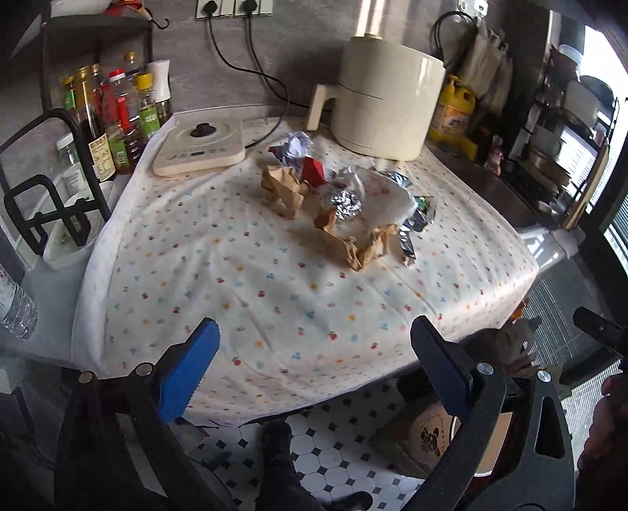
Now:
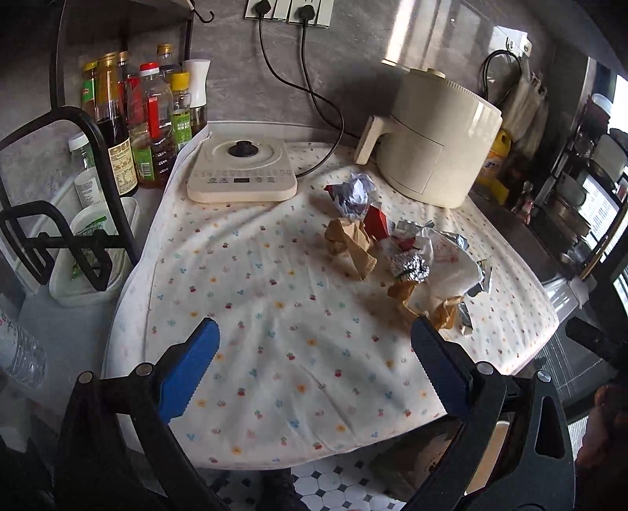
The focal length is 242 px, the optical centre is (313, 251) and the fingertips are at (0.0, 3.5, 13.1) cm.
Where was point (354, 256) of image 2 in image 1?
[283, 196]
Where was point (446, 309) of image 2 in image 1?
[375, 235]
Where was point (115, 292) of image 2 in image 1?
[93, 248]
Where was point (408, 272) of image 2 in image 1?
[335, 205]
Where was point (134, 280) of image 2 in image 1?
[105, 233]
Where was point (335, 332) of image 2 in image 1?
[263, 260]
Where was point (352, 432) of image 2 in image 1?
[270, 349]
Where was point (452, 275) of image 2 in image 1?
[387, 207]
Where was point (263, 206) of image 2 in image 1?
[215, 172]
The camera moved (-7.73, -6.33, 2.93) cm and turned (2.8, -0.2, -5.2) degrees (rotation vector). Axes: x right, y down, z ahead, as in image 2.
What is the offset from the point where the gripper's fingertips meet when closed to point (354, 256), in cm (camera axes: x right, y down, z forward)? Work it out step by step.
Match in image 1: (283, 196)
Lens distortion: small
Without the rotation = (283, 196) rotated by (-2.8, 0.2, 5.2) degrees = (289, 206)
Parallax in x = 289 - 354 = -65 px
Pixels from centre = 289 - 313 = -24 px
Depth = (focal length * move right - pixels from centre * move ahead) / parallax = (242 * (-7.73) - (-24) * 2.93) / (-65) = (-1870.66 - (-70.32)) / (-65) = -1800.34 / (-65) = 27.7 cm
Right of the camera = (x - centre x) * depth / focal length = (354 - 313) * 27.7 / 242 = 4.7 cm
Down from the camera = (y - centre y) * depth / focal length = (256 - 251) * 27.7 / 242 = 0.6 cm
Offset = (right, down, depth) - fingertips = (4.7, 0.6, 27.7) - (0.0, 3.5, 13.1) = (4.7, -2.9, 14.6) cm
Between the fingers? no
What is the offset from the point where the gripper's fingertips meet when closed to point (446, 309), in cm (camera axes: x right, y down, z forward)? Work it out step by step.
Match in image 1: (375, 235)
Lens distortion: too large to triangulate
Estimated depth: about 23.9 cm
Right of the camera: about 15.1 cm
Down from the camera: about 6.6 cm
Offset = (right, down, depth) - fingertips = (15.1, 6.6, 23.9) - (0.0, 3.5, 13.1) = (15.1, 3.1, 10.8) cm
Between the fingers? no
